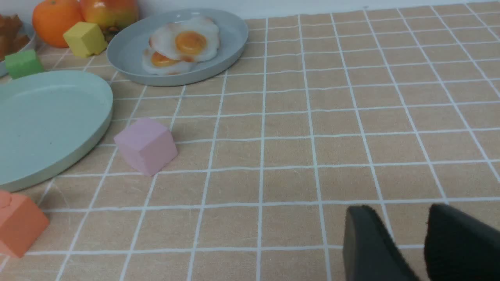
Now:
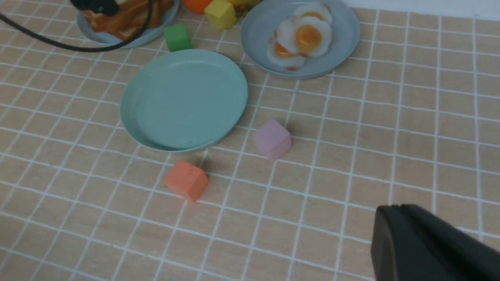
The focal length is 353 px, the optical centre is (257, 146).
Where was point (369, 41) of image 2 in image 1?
[262, 42]
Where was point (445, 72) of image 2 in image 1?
[348, 53]
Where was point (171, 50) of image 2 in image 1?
[14, 77]
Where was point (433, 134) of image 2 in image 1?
[352, 108]
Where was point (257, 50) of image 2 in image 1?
[131, 65]
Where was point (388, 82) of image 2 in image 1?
[289, 72]
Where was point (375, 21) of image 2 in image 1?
[265, 27]
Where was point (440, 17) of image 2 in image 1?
[330, 14]
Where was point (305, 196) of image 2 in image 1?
[201, 209]
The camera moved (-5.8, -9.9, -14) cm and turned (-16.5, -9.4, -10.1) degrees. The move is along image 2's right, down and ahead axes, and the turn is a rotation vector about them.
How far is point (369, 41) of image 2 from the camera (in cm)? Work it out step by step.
Match in image 1: (262, 42)
Lens distortion: small
With the camera's turn undone = (262, 42) rotated by (16.5, 9.4, 10.1) degrees = (357, -77)
Parallax in y = -77 - 41 = -118 px
Pixels from centre = -77 - 146 = -223 px
Depth = (focal length · move down - pixels from centre · move ahead) / parallax = (353 · (-9.9) - (-223) · (-14)) / (-118) = (-3494.7 - 3122) / (-118) = -6616.7 / (-118) = 56.1 cm
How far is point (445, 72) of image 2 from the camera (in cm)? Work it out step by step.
Match in image 1: (348, 53)
Lens distortion: small
With the camera's turn undone = (348, 53) rotated by (16.5, 9.4, 10.1) degrees = (458, -51)
Parallax in y = -51 - 72 = -123 px
Pixels from centre = -51 - 146 = -197 px
Depth = (focal length · move down - pixels from centre · move ahead) / parallax = (353 · (-9.9) - (-197) · (-14)) / (-123) = (-3494.7 - 2758) / (-123) = -6252.7 / (-123) = 50.8 cm
